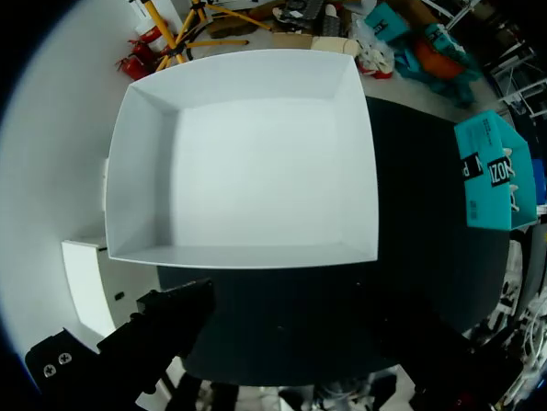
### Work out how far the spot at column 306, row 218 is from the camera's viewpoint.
34.1 centimeters

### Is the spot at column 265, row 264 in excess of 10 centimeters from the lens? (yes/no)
Yes

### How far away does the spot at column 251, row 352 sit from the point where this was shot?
33.3 centimeters

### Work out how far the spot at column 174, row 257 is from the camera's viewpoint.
23.9 centimeters

